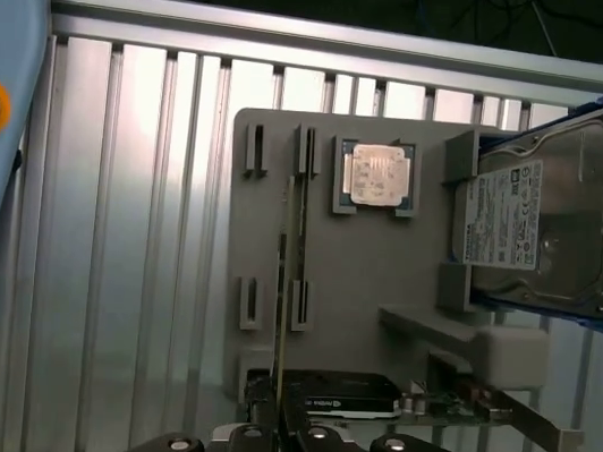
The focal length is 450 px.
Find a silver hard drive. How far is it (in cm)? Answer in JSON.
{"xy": [529, 218], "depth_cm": 25.0}
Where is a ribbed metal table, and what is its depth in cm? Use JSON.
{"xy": [138, 270], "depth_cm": 32.9}
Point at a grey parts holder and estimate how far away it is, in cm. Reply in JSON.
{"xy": [364, 258], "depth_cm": 33.4}
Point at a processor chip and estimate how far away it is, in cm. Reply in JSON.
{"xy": [376, 173], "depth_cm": 31.9}
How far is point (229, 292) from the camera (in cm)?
33.0
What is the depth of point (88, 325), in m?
0.33
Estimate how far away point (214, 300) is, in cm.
33.4
